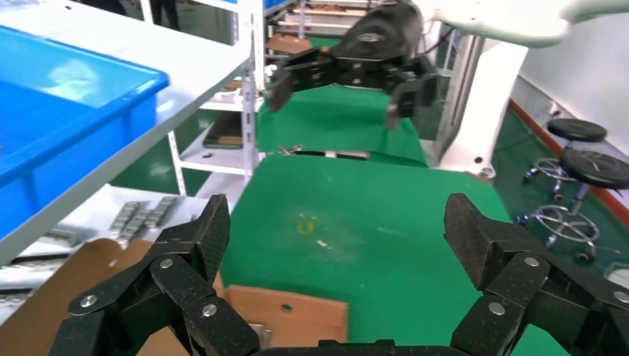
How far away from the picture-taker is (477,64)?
5.390ft

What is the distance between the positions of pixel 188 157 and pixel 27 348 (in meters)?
1.40

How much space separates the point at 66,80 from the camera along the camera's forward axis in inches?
16.30

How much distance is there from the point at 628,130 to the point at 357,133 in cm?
193.0

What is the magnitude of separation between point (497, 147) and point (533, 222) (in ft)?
3.14

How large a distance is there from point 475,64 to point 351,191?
124.5cm

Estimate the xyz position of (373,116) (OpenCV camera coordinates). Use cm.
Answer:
(23.7, -24.4, 137.0)

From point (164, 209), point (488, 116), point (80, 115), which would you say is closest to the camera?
point (80, 115)

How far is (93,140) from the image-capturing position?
0.32 metres

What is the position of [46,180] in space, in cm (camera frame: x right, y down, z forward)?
(-21.8, 0.2, 27.4)

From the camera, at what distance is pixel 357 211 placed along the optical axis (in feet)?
2.42

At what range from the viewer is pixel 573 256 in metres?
1.85

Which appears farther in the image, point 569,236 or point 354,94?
point 569,236

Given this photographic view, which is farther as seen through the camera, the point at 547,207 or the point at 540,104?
the point at 540,104

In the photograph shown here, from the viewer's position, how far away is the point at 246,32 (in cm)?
72.9

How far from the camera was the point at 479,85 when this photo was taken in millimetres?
1698

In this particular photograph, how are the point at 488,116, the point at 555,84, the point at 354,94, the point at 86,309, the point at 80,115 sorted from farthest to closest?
the point at 555,84 > the point at 488,116 > the point at 354,94 > the point at 80,115 > the point at 86,309

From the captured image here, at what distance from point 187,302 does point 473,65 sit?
1.85 metres

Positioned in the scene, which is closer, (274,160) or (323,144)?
(274,160)

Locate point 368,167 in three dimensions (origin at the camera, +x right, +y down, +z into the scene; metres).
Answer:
(0.141, -0.026, 0.886)

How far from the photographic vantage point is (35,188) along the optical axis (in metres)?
0.27

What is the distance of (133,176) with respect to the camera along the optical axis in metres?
2.14
